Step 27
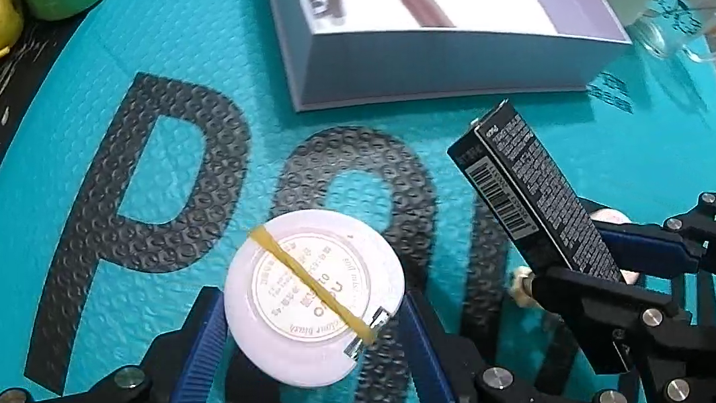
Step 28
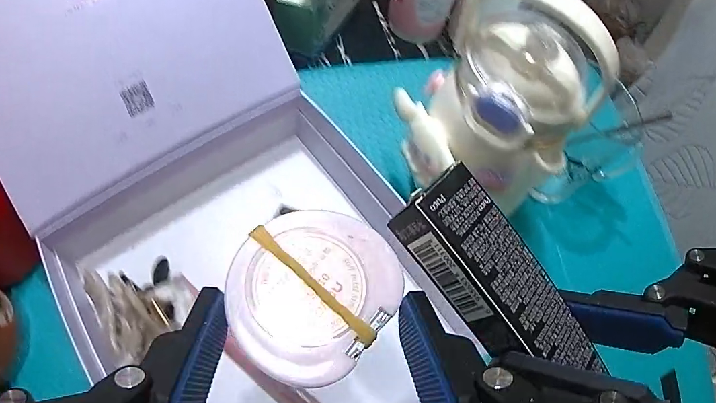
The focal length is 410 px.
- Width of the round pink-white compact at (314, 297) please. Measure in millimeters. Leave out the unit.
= 49
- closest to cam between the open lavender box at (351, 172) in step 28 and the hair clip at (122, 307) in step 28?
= hair clip
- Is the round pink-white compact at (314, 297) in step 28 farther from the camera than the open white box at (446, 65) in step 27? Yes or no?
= no
